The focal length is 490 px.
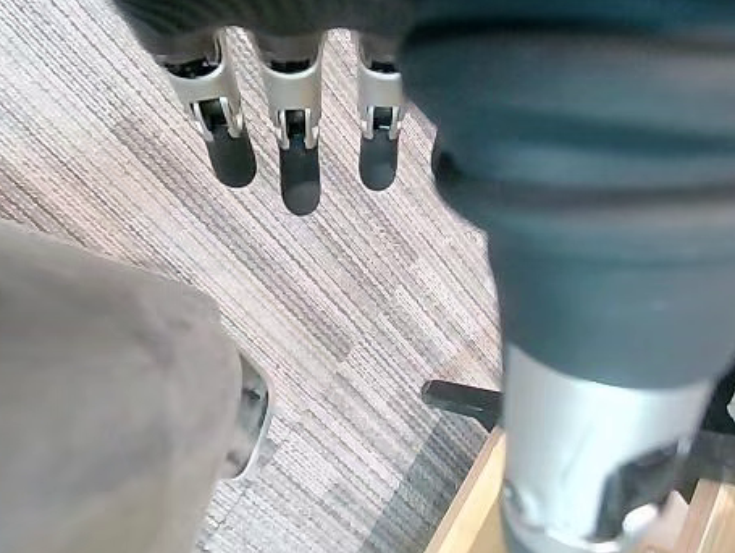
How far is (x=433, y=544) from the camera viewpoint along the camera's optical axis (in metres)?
0.42

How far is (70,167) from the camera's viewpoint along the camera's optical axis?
0.34m

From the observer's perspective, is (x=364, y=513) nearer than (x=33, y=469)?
No

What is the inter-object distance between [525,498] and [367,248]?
42.8cm

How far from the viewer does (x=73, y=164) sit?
34.4 centimetres

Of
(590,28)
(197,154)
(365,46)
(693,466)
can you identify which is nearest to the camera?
(590,28)

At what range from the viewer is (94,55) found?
0.35m

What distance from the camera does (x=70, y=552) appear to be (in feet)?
0.30

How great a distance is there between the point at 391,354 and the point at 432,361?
0.177ft

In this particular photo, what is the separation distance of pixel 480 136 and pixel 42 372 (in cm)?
9.9

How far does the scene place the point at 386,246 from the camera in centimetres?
50.6

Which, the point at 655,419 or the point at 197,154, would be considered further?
the point at 197,154

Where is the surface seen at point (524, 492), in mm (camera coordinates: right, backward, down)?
(21, -70, 30)

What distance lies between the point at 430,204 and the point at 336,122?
138 mm

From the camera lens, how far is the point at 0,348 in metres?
0.09

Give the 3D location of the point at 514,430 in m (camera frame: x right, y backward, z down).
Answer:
(0.020, -0.068, 0.021)

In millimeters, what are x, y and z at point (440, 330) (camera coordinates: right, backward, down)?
(78, -540, 59)

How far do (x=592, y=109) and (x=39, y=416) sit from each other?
108mm

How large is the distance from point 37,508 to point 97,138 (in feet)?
1.11

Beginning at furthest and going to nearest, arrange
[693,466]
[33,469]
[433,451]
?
1. [433,451]
2. [693,466]
3. [33,469]

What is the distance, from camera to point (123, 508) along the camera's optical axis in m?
0.10

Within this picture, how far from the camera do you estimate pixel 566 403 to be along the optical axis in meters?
0.06

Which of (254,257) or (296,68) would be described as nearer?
(296,68)
